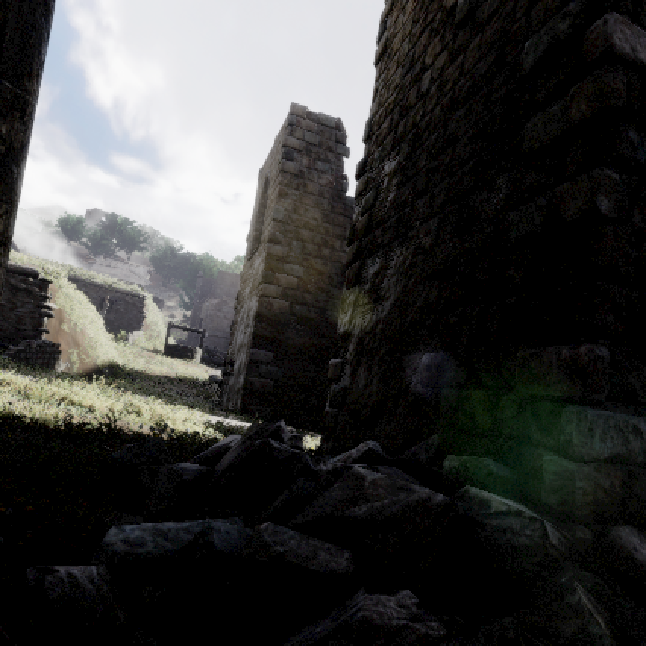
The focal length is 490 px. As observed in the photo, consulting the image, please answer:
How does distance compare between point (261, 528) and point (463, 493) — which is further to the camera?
point (463, 493)

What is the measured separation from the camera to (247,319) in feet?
55.6

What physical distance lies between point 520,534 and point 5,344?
15.5 meters

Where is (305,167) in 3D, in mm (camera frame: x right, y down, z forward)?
(-479, -5176, 16522)

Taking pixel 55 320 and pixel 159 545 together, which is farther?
pixel 55 320

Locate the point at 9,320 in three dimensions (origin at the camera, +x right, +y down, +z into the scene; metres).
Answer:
(-9.22, -0.05, 15.95)

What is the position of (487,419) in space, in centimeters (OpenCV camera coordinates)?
(142, 82, 400)

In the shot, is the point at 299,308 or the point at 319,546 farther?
the point at 299,308

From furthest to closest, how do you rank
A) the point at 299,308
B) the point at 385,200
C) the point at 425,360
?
the point at 299,308, the point at 385,200, the point at 425,360

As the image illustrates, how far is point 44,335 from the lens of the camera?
16.0 m

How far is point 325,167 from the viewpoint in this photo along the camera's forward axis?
1674cm

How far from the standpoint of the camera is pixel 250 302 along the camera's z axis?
17.0 m

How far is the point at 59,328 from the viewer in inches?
669

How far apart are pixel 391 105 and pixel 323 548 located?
778 centimetres

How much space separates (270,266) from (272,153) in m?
5.89

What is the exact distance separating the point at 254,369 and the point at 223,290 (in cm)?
4132

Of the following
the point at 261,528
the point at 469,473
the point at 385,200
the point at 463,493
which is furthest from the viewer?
the point at 385,200

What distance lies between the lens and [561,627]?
2305 millimetres

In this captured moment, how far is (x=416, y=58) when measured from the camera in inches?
295

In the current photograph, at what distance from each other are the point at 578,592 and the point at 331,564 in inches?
58.9

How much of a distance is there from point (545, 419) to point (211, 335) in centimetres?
4545

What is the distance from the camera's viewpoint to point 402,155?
7.27 meters

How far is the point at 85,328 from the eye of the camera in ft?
61.9
